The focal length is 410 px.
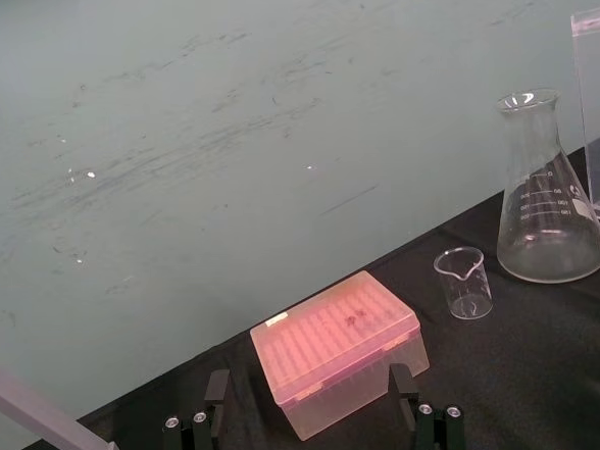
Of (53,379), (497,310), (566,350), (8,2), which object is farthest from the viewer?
(53,379)

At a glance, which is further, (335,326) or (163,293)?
(163,293)

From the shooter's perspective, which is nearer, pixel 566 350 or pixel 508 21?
pixel 566 350

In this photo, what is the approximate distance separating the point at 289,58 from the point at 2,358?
0.627 m

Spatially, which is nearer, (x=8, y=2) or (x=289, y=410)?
(x=289, y=410)

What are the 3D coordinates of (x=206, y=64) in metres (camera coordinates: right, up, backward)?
(-0.132, 0.227, -0.573)

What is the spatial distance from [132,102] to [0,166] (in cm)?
18.9

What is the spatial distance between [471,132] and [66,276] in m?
0.730

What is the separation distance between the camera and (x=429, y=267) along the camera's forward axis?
1.444 ft

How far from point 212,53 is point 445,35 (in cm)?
39.1

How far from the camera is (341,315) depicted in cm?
33.8

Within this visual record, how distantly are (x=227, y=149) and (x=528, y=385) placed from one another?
1.600 feet

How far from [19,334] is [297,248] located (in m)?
0.447

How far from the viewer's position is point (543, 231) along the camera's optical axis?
331 millimetres

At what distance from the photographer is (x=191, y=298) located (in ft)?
2.184

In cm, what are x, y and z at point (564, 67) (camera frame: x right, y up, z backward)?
(51.2, 30.4, -78.2)

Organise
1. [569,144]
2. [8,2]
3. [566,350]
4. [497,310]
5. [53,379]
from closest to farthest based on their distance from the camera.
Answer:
[566,350], [497,310], [8,2], [53,379], [569,144]

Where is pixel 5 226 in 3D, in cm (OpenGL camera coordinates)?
(-40.3, -0.1, -54.6)

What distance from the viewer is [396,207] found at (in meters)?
0.745

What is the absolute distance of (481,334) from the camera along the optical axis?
1.070ft

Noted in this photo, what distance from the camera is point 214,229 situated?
0.645 m

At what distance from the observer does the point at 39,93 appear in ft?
1.690

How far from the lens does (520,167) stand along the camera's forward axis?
328 millimetres
